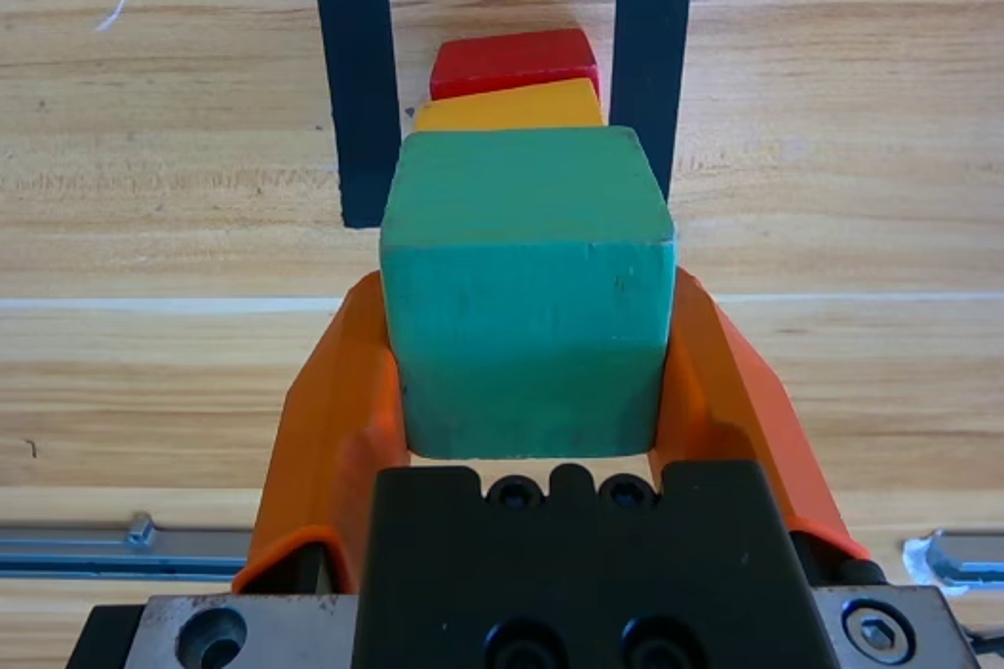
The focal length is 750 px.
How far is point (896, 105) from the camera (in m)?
0.21
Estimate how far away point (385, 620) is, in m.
0.07
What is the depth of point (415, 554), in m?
0.07
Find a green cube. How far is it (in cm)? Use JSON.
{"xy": [523, 291], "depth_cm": 10.6}
